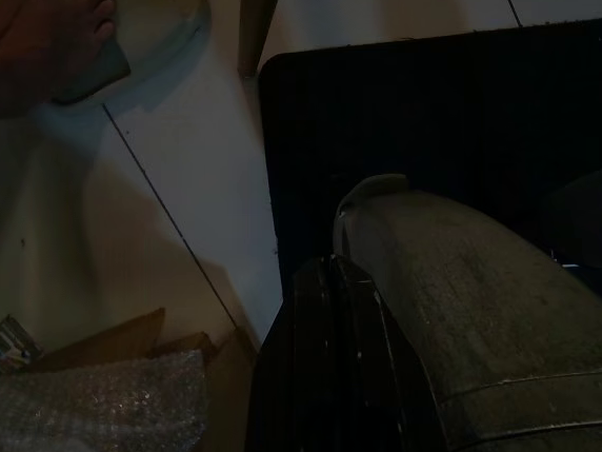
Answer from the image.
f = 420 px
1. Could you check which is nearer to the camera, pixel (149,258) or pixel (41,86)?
pixel (41,86)
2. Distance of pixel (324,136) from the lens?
22.3 inches
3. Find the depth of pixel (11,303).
20.6 inches
